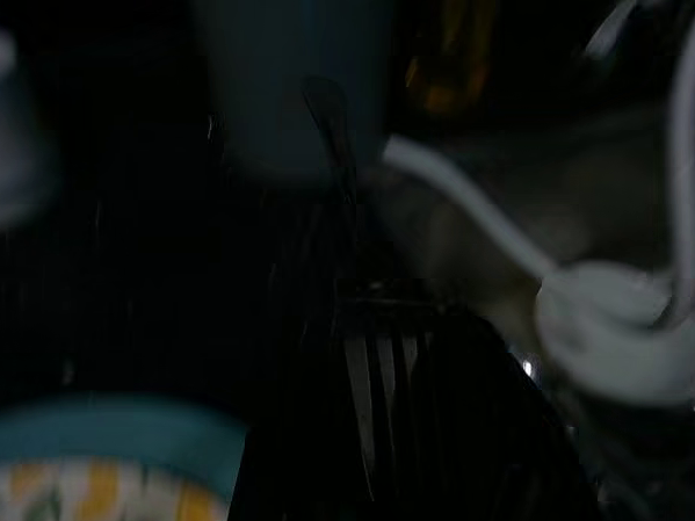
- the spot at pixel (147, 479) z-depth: 15 cm
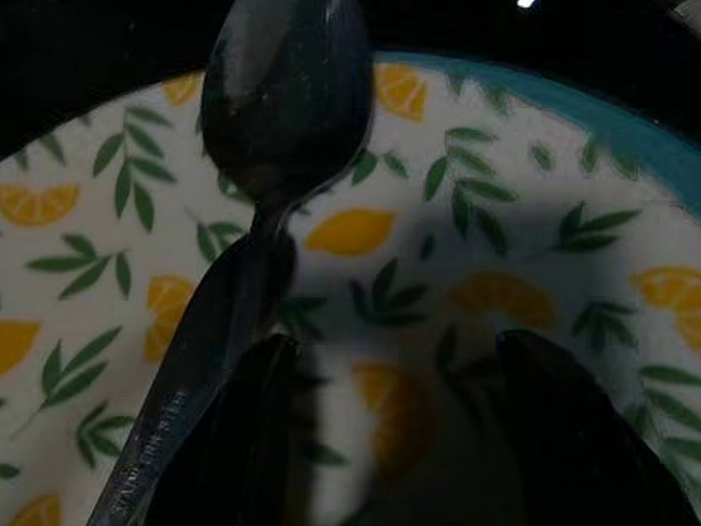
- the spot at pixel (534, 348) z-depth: 10 cm
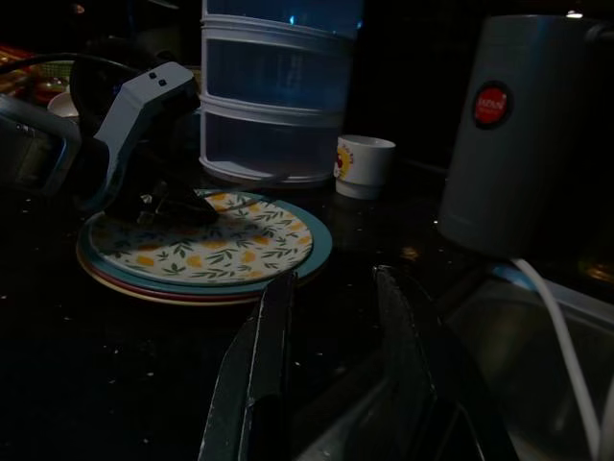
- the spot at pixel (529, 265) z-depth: 42 cm
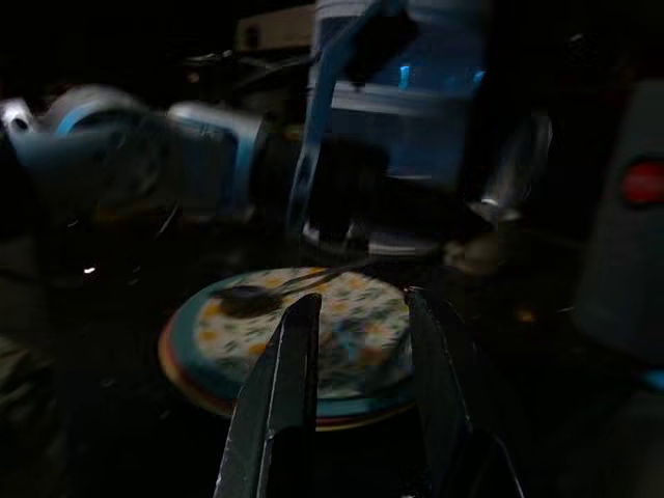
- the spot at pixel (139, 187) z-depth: 22 cm
